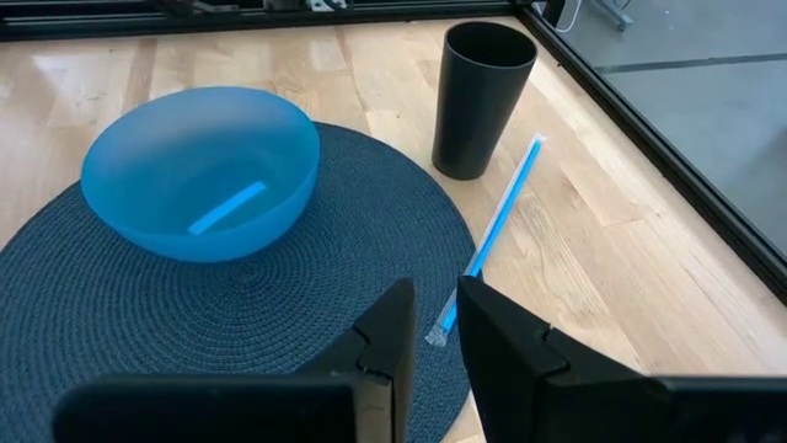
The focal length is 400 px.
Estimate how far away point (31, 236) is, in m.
0.319
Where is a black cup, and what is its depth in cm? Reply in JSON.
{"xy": [487, 49], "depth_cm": 35.6}
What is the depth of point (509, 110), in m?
0.344
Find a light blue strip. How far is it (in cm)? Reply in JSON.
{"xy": [255, 188], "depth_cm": 36.9}
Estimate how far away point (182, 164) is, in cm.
35.5
